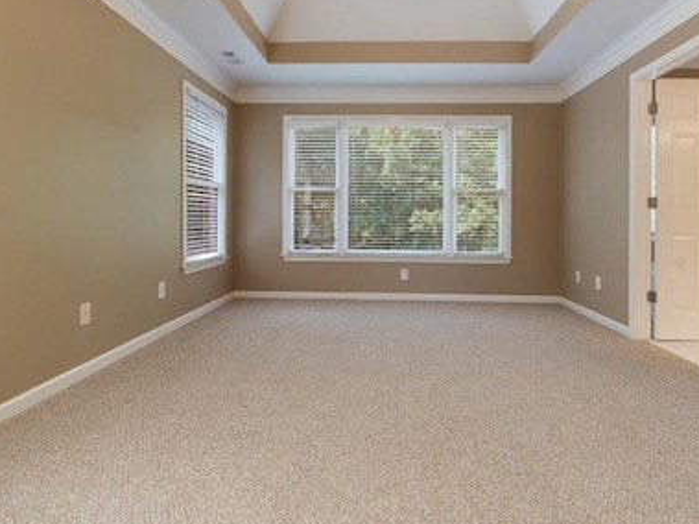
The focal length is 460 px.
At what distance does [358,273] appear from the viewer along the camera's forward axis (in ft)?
17.2

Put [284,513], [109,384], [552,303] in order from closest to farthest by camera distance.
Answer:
[284,513] < [109,384] < [552,303]

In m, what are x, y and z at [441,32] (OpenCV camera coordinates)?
(0.85, -2.11, 3.98)

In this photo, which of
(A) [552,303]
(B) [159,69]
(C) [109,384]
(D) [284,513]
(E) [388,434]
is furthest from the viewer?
(A) [552,303]

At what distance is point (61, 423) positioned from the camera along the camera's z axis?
2.19 meters

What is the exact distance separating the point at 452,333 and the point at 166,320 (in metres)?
2.32

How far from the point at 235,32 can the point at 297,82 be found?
4.45 ft

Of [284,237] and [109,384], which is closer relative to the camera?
[109,384]

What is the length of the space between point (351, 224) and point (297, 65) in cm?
183

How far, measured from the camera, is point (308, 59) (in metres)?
4.11

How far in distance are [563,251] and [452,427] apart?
11.4ft

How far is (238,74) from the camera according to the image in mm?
4537

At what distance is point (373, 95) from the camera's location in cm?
493

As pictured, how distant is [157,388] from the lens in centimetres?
261

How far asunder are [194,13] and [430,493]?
129 inches

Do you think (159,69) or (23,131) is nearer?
(23,131)

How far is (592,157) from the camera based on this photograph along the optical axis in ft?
13.6

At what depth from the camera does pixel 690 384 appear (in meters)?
2.58

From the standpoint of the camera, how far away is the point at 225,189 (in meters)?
4.93

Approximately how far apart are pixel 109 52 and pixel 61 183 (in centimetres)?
94

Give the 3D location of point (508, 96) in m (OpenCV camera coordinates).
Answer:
(1.77, -1.84, 4.84)

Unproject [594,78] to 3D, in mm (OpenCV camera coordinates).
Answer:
(2302, -1725, 4044)

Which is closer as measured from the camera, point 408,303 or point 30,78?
point 30,78
